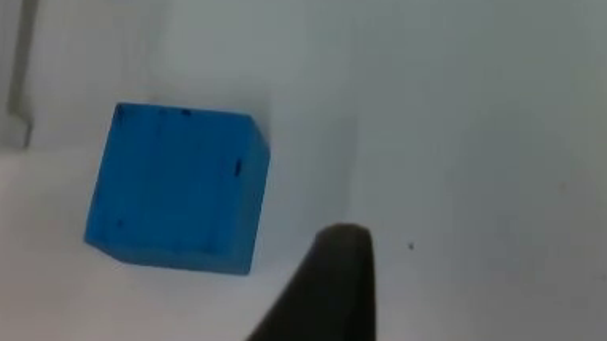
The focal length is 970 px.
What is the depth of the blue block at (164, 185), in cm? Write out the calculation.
True size ~ 6.2 cm
Opposite edges: (100, 176), (262, 199)
Size in the image = sqrt((262 - 100)**2 + (199 - 176)**2) = 164 px
Distance from the camera = focal length * true size / size in the image = 970 * 6.2 / 164 = 36.7 cm
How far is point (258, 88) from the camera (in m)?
0.408
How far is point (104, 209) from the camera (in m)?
0.337
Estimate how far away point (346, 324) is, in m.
0.091
